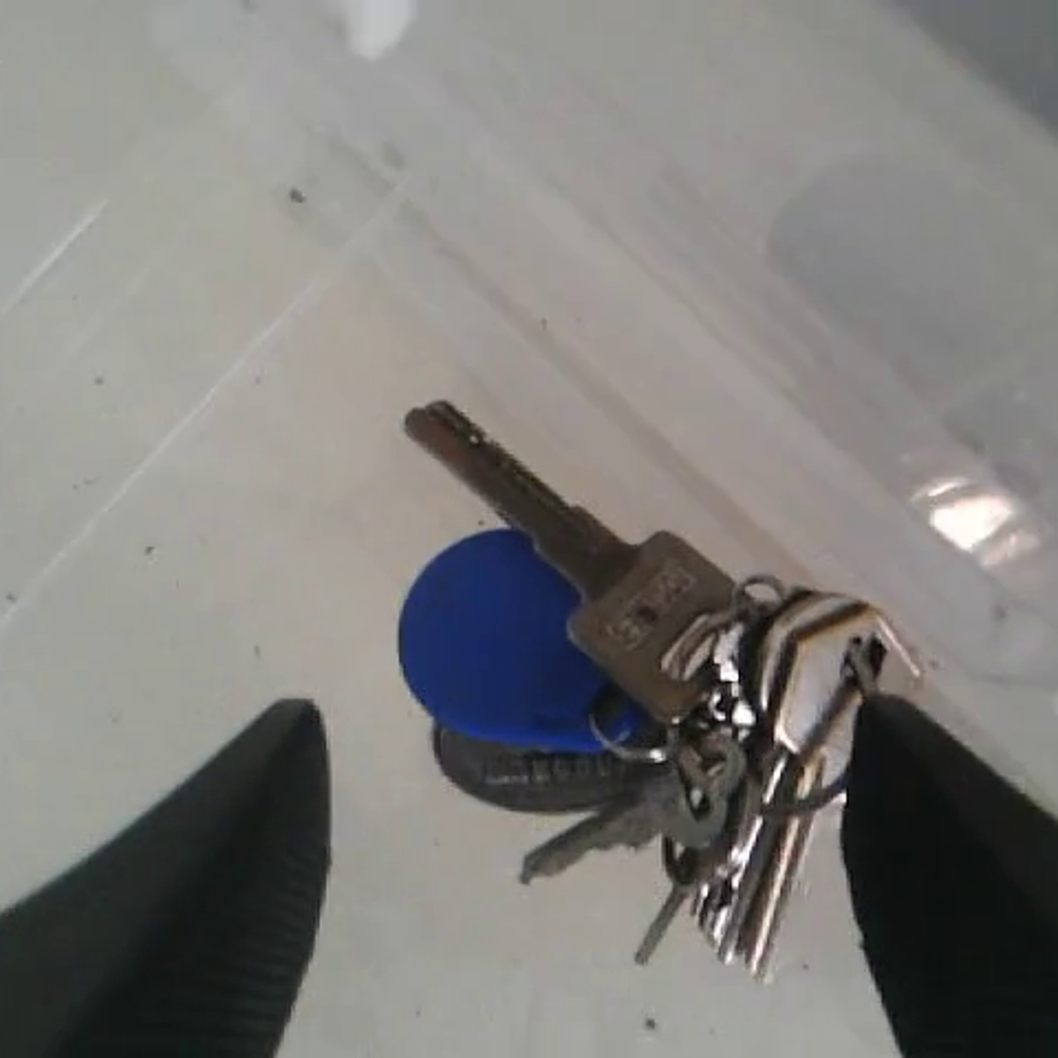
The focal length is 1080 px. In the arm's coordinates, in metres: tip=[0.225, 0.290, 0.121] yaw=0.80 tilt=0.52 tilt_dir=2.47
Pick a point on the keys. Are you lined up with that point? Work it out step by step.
Keys: pixel (657, 618)
Where the gripper would land: (601, 752)
Error right in the image ~ 0.007 m
Error up in the image ~ 0.018 m
Image right, in the arm's axes = (cos(yaw), sin(yaw)) = (cos(0.80), sin(0.80)) = (0.697, 0.717)
Image up, in the arm's axes = (-sin(yaw), cos(yaw)) = (-0.717, 0.697)
Move = error right * image right + error up * image up = 0.007 * (0.697, 0.717) + 0.018 * (-0.717, 0.697) = (-0.008, 0.018) m
Goal = tip + move = (0.225, 0.290) + (-0.008, 0.018) = (0.217, 0.308) m
Distance to move = sqrt((-0.008)**2 + 0.018**2) = 0.01970 m
Lined up (within 0.02 m)? 0.01970 < 0.02, so yes
